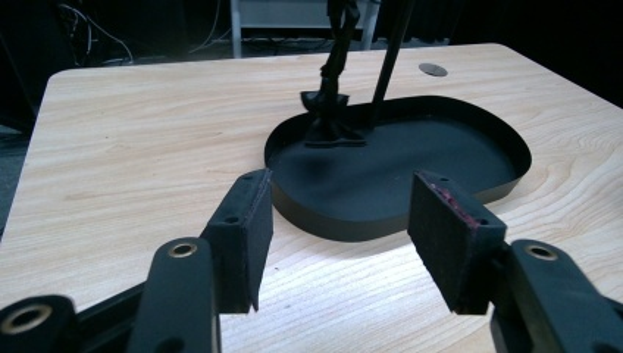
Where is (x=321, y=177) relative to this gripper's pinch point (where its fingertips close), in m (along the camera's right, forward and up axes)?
(0.000, 0.205, 0.007)

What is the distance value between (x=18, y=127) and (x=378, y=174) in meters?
1.31

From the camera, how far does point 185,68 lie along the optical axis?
17.50 inches

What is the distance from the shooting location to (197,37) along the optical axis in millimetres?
1822

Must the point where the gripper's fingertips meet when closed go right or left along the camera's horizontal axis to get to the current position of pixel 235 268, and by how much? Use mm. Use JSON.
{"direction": "left", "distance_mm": 27}

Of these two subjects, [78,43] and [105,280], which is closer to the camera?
[105,280]

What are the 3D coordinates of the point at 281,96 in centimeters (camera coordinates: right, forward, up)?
(-4.0, 42.1, 10.6)

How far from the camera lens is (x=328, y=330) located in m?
0.22

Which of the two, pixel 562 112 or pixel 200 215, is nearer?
pixel 200 215

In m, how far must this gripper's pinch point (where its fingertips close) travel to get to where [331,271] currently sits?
0.15

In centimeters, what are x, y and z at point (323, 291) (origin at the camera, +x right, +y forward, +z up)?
(0.9, 23.6, -8.5)

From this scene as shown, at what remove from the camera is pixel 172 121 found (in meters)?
0.36

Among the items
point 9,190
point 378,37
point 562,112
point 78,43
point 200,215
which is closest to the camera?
point 200,215

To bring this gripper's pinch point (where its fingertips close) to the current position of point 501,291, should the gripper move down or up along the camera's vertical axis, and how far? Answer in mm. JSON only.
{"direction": "down", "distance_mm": 17}

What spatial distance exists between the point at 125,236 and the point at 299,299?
0.14 m

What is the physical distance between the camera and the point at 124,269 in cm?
22.9

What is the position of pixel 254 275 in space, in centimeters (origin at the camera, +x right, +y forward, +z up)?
(-1.4, 8.0, -2.5)

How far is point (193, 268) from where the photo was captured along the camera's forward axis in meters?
0.06

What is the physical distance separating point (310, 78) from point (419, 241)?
405mm

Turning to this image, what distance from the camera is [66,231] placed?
245 mm

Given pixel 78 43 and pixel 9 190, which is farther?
pixel 78 43

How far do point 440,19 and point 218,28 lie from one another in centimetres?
160.7

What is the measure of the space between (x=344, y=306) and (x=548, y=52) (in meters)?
1.18

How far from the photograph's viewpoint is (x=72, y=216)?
0.835 ft

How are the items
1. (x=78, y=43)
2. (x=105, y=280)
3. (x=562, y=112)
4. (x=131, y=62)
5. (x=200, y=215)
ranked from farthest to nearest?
(x=131, y=62) → (x=78, y=43) → (x=562, y=112) → (x=200, y=215) → (x=105, y=280)

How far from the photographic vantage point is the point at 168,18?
1401mm

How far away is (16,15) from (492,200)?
1.53 metres
